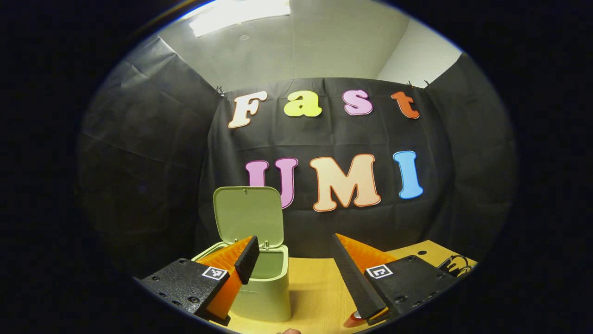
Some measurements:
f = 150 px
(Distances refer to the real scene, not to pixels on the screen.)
The distance from the spot at (264, 68) to the spot at (351, 94) is 175.5 centimetres.
The spot at (324, 164) is at a depth of 73.7 centimetres.
The spot at (264, 68) is at a depth of 173.6 centimetres.
From where the picture was taken, the spot at (296, 140) is about 78.8 centimetres away.
The distance between the lens and the spot at (333, 270) is 51.7 centimetres.
